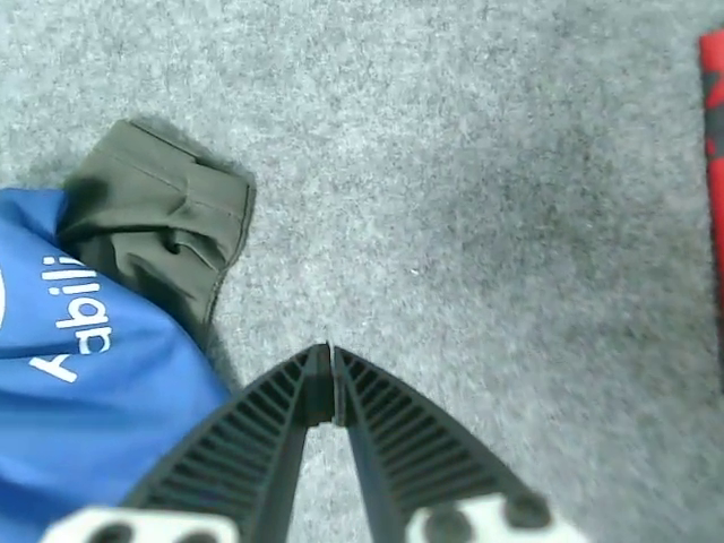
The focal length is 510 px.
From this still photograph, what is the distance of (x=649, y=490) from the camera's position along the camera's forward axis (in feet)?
0.671

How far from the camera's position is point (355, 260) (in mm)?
224

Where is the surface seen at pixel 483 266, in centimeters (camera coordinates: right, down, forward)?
(5.2, -0.3, 21.7)

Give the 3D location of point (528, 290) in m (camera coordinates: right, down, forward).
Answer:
(0.071, 0.007, 0.214)

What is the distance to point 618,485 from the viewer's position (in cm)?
20.6

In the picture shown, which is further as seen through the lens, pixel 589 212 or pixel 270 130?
pixel 270 130

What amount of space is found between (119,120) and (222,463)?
0.194m

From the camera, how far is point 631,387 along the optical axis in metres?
0.207

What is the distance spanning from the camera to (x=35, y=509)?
0.192 m

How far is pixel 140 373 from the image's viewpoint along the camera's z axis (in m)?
0.208

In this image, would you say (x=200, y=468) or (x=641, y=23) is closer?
(x=200, y=468)

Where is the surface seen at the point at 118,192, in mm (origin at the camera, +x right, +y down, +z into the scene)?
(-109, -36, 230)

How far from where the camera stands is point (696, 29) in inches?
8.21

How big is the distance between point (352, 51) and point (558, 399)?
174mm

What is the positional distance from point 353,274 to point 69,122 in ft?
0.518

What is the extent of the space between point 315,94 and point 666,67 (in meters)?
0.148

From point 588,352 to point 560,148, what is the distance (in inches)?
3.35

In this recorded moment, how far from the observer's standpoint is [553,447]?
210 millimetres

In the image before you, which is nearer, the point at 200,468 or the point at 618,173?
the point at 200,468

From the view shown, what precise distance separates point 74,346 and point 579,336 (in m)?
0.207

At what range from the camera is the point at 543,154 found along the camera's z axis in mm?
215
